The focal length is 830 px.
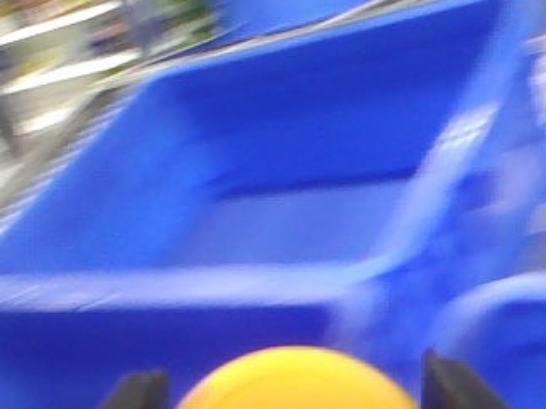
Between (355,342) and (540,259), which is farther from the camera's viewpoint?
(540,259)

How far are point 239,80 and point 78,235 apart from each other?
0.722 feet

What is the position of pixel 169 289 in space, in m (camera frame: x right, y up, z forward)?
(-0.065, -0.054, 0.528)

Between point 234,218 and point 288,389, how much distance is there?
79.2 centimetres

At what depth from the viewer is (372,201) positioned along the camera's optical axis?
807mm

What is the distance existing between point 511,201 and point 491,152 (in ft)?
0.180

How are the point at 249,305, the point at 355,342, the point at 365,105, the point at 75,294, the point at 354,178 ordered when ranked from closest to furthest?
the point at 355,342, the point at 249,305, the point at 75,294, the point at 365,105, the point at 354,178

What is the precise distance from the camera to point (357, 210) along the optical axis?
80.4cm

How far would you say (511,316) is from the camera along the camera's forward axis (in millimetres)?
391

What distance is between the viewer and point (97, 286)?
0.573m

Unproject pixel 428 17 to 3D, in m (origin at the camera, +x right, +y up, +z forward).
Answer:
(0.130, 0.157, 0.698)

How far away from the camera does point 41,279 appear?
76.1 centimetres

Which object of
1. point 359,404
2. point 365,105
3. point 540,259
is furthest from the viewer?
point 365,105

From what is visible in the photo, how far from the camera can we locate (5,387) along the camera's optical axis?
0.697 meters

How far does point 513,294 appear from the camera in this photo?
1.275 feet

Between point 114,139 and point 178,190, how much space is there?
0.337ft

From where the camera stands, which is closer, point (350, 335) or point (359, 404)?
point (359, 404)

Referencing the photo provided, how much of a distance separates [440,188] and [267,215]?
40.0 cm

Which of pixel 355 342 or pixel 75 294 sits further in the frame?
pixel 75 294

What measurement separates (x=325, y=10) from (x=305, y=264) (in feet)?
3.238

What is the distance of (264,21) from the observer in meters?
1.722

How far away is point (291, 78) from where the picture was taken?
0.804 meters

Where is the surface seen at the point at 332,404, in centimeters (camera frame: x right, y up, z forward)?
(0.7, -2.5, 10.4)
